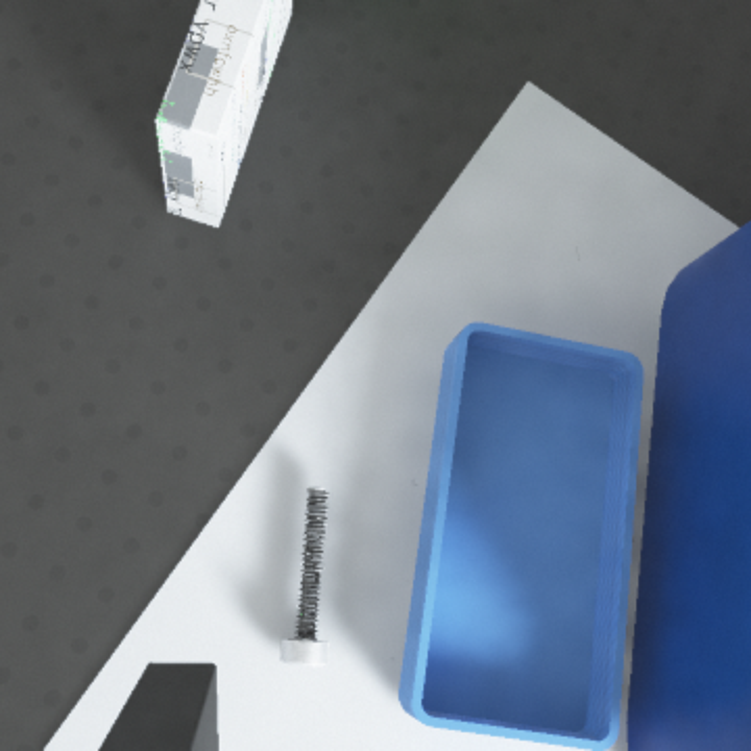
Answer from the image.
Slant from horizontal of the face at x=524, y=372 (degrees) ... 0
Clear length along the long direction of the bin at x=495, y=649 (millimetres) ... 125
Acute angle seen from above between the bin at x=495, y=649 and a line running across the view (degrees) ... 81
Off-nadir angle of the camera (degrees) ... 17
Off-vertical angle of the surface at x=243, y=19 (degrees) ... 89
